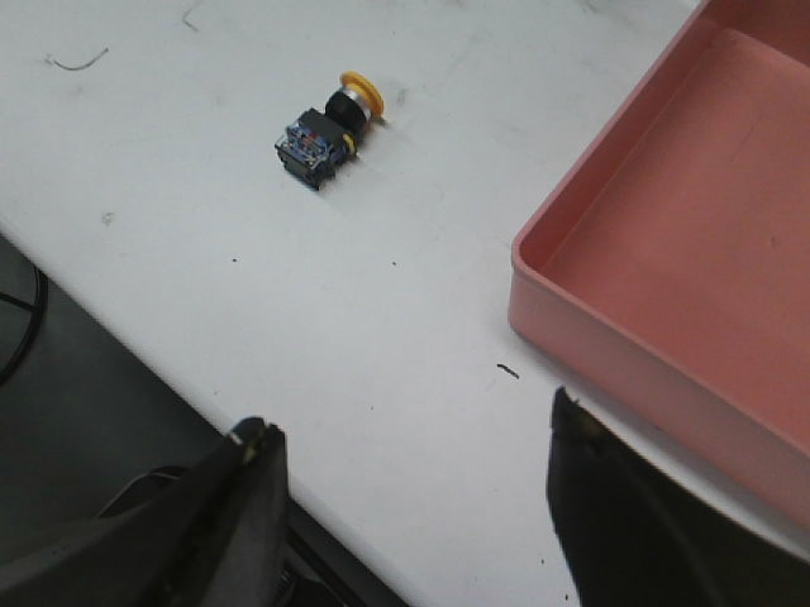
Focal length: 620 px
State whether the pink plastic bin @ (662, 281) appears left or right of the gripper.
right
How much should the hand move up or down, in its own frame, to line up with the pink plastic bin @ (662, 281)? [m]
down by 0.064
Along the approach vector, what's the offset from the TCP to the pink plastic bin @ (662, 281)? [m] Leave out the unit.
0.277
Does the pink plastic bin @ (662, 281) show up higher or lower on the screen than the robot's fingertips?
higher
